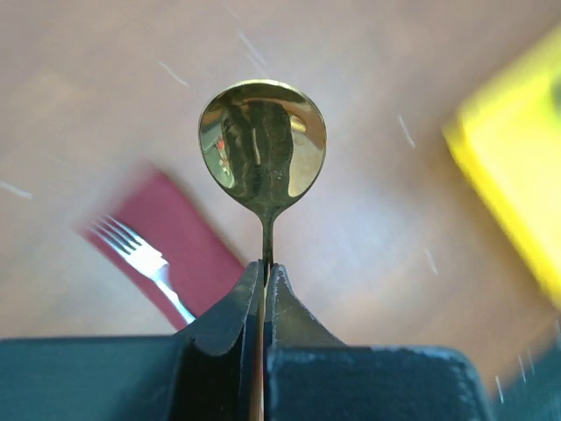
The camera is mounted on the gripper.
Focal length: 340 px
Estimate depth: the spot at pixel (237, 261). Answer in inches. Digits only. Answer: 13.6
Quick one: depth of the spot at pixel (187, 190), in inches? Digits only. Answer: 13.7
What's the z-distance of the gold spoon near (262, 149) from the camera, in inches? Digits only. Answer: 4.6
